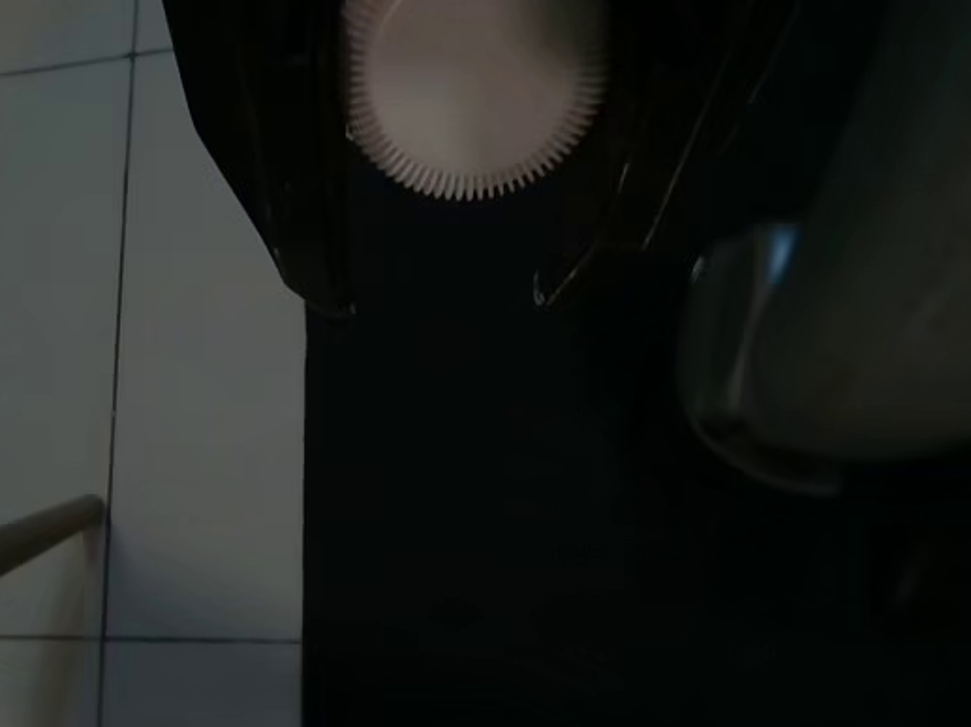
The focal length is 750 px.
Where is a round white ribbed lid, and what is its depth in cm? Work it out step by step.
Location: (472, 21)
Endpoints: (344, 61), (605, 61)
Apparent span = 605 − 344 = 261 px
True span ≈ 2.7 cm
Distance = focal length × true span ÷ apparent span = 750 × 2.7 ÷ 261 = 7.8 cm
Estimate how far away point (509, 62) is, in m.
0.076
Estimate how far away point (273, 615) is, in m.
0.617
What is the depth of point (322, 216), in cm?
8.6
